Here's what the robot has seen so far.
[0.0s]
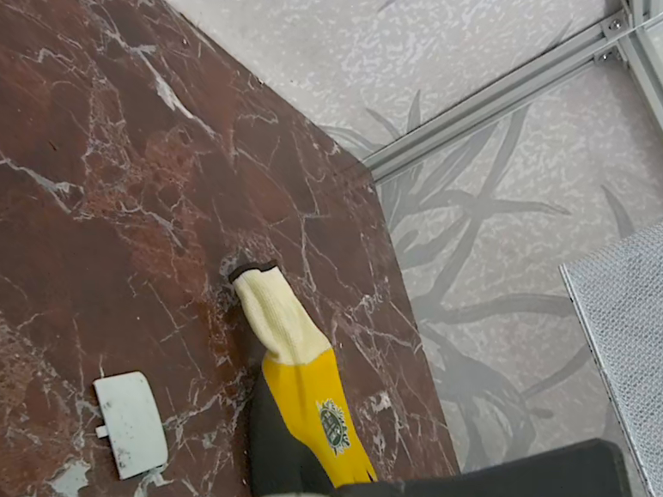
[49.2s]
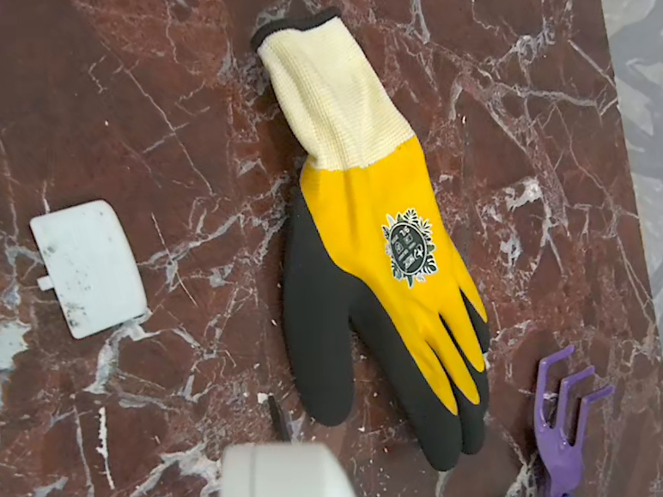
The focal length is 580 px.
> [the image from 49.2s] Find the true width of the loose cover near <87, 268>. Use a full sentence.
Width-wise, the loose cover near <87, 268> comes in at 0.038m.
